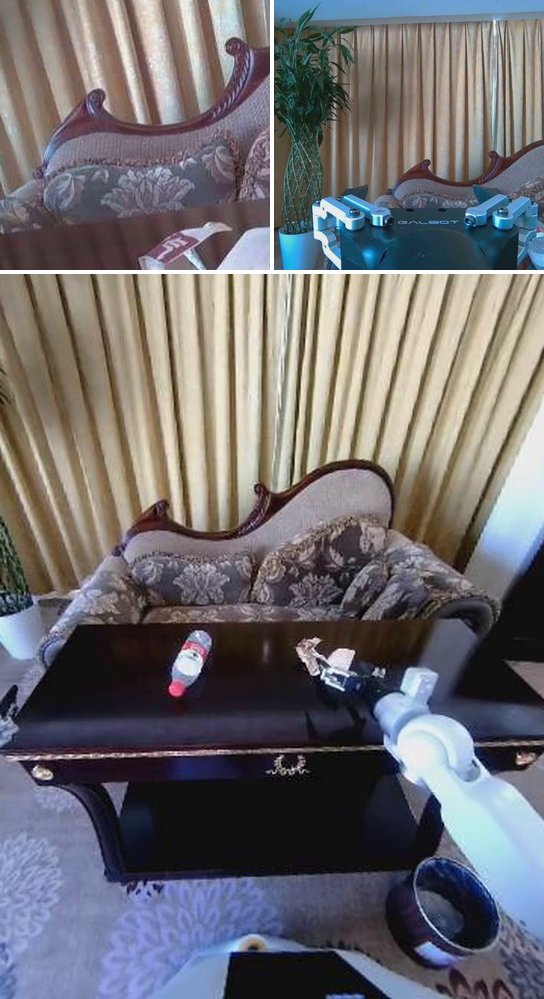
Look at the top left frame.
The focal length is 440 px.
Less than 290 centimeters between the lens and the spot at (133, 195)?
Yes.
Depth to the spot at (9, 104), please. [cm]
247.3
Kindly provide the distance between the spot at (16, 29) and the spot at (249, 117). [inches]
53.6
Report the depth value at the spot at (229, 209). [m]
0.453
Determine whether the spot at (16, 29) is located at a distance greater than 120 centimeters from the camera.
Yes.
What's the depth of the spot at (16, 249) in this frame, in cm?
49.9
